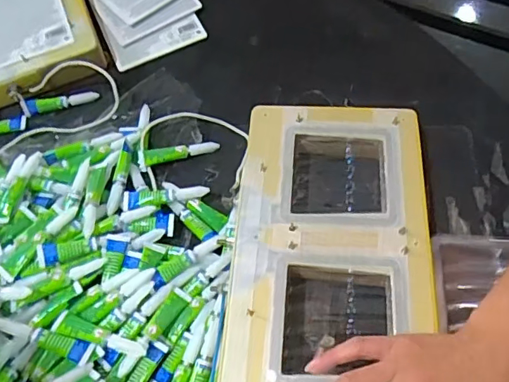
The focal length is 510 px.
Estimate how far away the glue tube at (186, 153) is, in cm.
53.4
